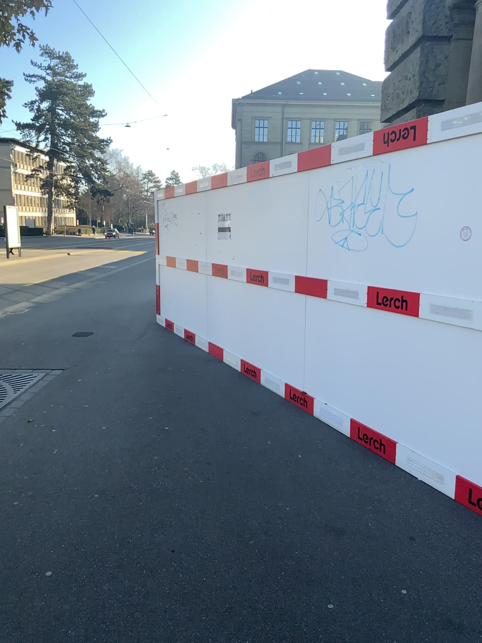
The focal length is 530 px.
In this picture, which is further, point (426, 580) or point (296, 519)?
point (296, 519)

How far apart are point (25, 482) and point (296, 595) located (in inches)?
74.1

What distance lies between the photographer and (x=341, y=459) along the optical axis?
11.7 feet

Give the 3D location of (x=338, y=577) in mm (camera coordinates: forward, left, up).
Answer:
(2318, -429, -1143)

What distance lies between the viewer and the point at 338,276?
3.98 m

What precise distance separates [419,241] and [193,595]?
7.33ft

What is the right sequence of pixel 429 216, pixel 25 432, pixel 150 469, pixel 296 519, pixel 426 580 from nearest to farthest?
pixel 426 580 → pixel 296 519 → pixel 429 216 → pixel 150 469 → pixel 25 432

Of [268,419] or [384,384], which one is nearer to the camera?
[384,384]

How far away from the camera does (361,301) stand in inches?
147

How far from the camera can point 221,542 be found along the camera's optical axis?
8.53 feet

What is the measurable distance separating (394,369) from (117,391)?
8.37ft

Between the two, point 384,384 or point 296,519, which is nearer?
point 296,519

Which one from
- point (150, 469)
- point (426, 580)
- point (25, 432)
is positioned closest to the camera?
point (426, 580)

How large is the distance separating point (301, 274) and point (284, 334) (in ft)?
2.07

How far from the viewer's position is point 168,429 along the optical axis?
407cm

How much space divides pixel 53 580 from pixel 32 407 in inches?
96.8

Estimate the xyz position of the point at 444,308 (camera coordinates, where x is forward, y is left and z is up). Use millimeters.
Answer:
(3000, -1148, 31)

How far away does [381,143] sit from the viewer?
3389 millimetres

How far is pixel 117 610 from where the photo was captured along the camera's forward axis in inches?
83.8

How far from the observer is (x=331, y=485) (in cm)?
322

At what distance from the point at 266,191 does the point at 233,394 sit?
188 centimetres

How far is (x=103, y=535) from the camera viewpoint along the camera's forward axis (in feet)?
8.77

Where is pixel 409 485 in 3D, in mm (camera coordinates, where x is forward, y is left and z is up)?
(3225, -1022, -1029)
